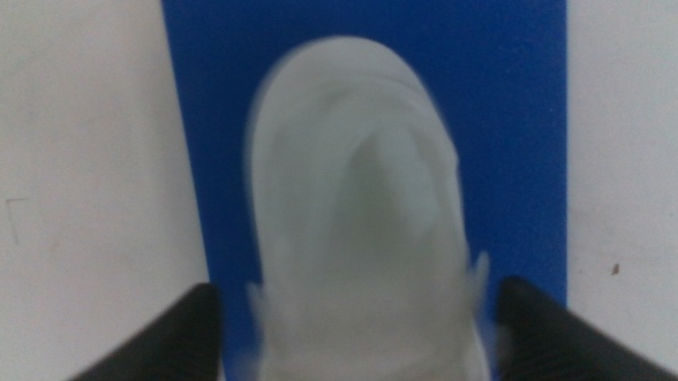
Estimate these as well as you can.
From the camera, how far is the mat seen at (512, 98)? 12.9 centimeters
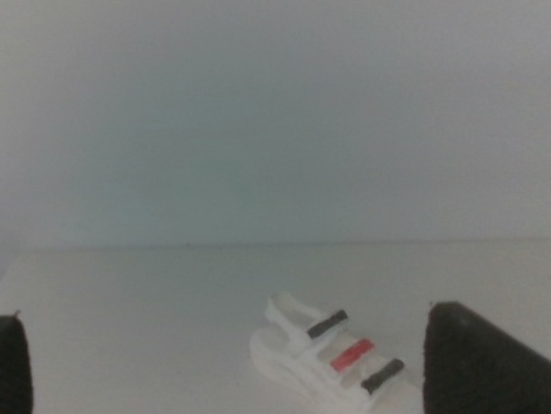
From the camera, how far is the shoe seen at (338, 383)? 40.5 centimeters
